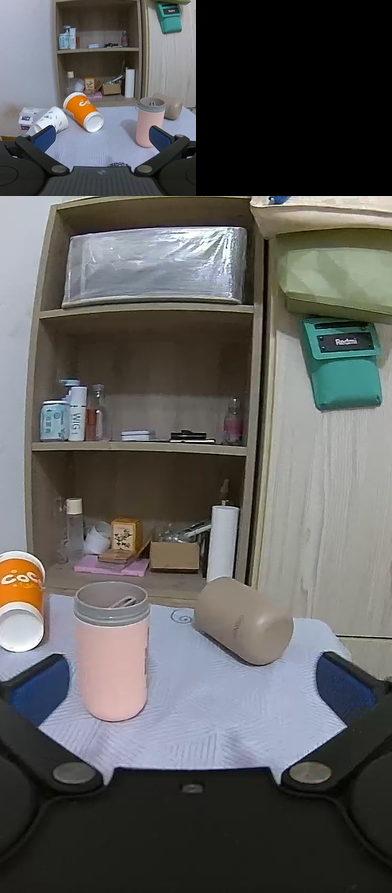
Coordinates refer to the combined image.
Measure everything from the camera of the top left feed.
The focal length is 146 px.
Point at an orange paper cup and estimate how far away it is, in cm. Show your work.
Location: (83, 112)
Edge pixels: (75, 121), (92, 104)
Apparent size = sqrt((92 - 75)^2 + (121 - 104)^2) = 24 px
Actual size: about 7.1 cm
Depth = focal length * actual size / apparent size = 146 * 7.1 / 24 = 43.2 cm
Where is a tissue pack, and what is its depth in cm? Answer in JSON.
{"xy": [26, 116], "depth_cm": 93.2}
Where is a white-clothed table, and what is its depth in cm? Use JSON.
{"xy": [115, 138], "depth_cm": 37.7}
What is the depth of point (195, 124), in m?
0.409
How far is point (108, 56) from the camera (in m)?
1.047
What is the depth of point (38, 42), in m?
1.046
